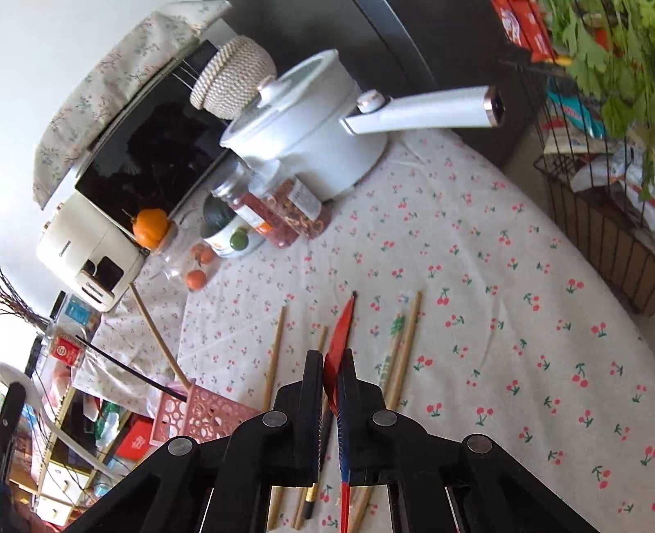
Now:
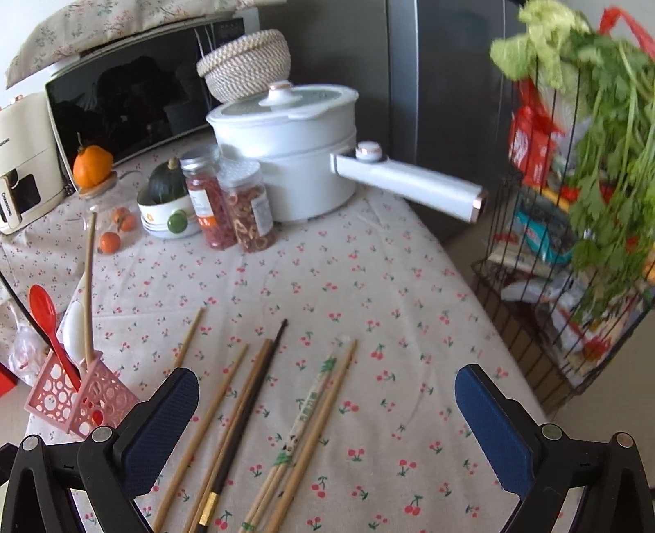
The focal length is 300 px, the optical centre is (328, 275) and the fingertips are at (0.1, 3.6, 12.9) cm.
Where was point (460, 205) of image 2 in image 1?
[473, 113]
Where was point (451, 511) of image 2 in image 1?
[533, 458]
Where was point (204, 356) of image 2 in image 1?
[293, 349]
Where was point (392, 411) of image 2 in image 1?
[465, 357]
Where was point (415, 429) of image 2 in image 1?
[490, 371]
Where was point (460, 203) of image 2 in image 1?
[472, 112]
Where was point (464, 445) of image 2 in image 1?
[543, 380]
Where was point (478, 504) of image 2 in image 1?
[562, 448]
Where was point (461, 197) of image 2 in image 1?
[470, 105]
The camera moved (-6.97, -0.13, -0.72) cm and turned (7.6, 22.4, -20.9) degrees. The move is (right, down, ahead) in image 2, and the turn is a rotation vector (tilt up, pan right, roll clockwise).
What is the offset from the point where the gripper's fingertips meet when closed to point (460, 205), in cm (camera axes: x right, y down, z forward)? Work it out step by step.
Same point in image 1: (473, 113)
Lens distortion: too large to triangulate
Depth ~ 31.0 cm
Right of the camera ~ 15.0 cm
Down from the camera ~ -7.9 cm
Offset = (right, down, depth) - fingertips = (15.0, -7.9, 31.0) - (0.1, 3.6, 12.9) = (14.9, -11.5, 18.1) cm
Would closing now pinch that exact spot? no
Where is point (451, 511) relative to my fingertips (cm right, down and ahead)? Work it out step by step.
Same point in image 1: (533, 458)
Lens distortion: noticeable, but triangulation still works here
With the camera's turn undone = (533, 458) rotated by (-7.6, -22.4, 20.9) degrees = (327, 529)
Shift in x = 327 - 451 = -124 px
Pixels from centre = 327 - 328 = -1 px
Depth = (focal length * move right - pixels from centre * move ahead) / shift = (300 * (-6.97) - (-1) * (-0.72)) / (-124) = (-2091 - 0.72) / (-124) = -2091.72 / (-124) = 16.9 cm
Right of the camera ~ 9.8 cm
Down from the camera ~ 18.8 cm
Offset = (right, down, depth) - fingertips = (9.8, 18.8, 16.9) - (0.1, 3.6, 12.9) = (9.7, 15.2, 4.0) cm
Would closing now pinch that exact spot? no
